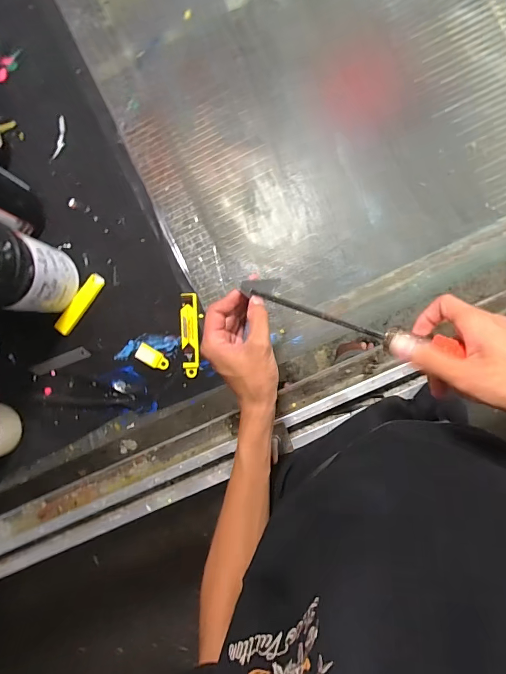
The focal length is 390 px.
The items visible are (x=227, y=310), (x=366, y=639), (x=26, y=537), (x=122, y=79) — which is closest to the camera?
(x=366, y=639)

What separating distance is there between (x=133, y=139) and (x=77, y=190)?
12.1cm

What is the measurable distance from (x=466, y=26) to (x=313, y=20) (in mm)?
219

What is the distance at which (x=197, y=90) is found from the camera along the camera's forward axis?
0.630 m

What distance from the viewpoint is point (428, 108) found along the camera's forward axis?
589 millimetres

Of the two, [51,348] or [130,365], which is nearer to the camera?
[130,365]

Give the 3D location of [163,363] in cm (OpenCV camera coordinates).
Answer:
(-14.0, 4.2, 60.5)

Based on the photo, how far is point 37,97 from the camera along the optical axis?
66.5 cm

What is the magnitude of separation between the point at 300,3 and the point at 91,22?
1.111 feet

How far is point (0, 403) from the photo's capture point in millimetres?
626

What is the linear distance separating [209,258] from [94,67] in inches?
14.69

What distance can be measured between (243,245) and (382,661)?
51.7 cm

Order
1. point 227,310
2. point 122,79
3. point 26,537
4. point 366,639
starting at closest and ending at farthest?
point 366,639, point 227,310, point 26,537, point 122,79

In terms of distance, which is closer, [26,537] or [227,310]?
[227,310]

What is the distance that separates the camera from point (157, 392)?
24.04 inches

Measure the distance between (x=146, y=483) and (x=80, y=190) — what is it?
1.578ft

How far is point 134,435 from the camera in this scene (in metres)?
1.387

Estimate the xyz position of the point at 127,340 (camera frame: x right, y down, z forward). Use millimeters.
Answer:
(-198, 6, 609)

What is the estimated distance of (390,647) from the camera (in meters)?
0.219

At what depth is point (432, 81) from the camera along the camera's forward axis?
1.936 ft

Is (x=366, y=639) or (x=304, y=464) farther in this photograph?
(x=304, y=464)

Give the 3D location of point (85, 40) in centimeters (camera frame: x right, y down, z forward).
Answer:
(-27.7, -48.6, 65.6)

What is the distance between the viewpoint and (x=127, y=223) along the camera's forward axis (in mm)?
632
